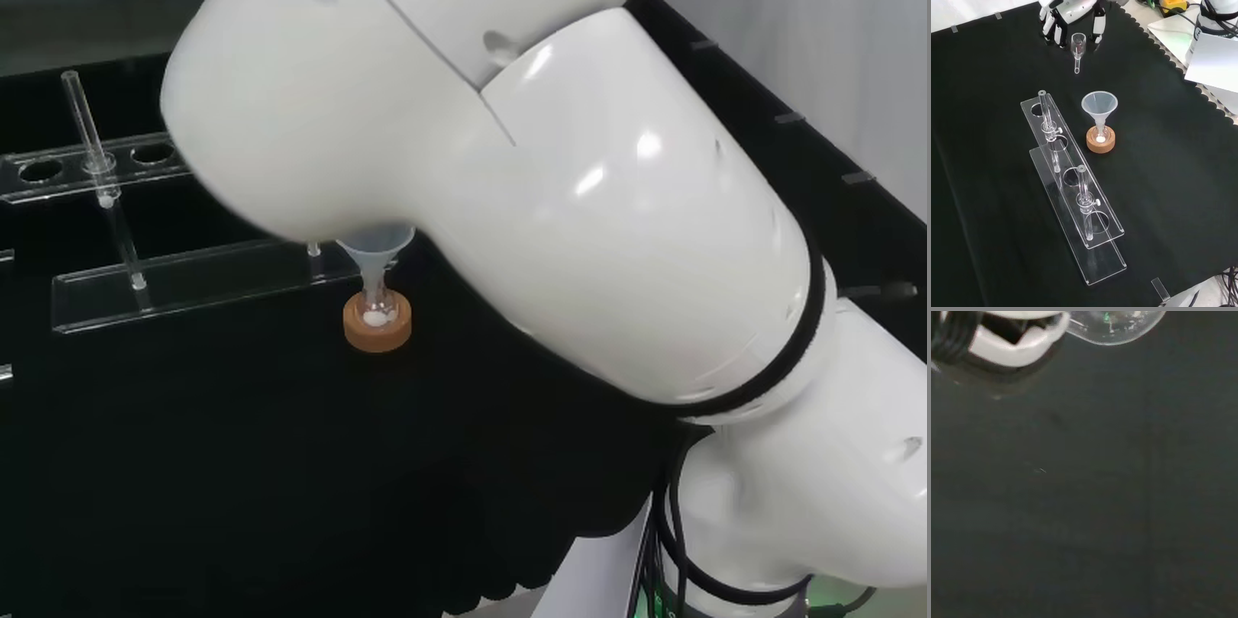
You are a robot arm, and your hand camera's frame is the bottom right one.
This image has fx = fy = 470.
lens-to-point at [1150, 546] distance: 0.402 metres
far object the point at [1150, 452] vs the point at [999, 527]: the point at [1150, 452]
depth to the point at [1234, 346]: 0.533 metres
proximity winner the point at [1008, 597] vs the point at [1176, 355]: the point at [1008, 597]
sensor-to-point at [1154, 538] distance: 0.406 metres
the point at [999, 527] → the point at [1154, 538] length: 0.133 metres
